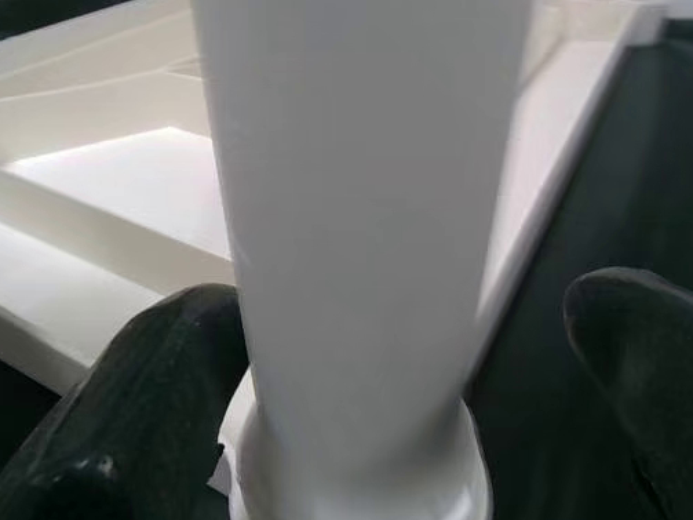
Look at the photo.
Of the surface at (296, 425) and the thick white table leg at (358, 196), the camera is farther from the surface at (296, 425).
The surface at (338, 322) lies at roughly 65 mm from the camera.
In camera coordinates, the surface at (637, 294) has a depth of 79 mm.
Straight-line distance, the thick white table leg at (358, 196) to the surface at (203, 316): 30 mm.
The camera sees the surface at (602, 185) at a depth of 226 mm.
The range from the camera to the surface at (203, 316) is 74 mm.
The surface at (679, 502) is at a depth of 68 mm.
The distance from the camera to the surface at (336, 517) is 82 mm.
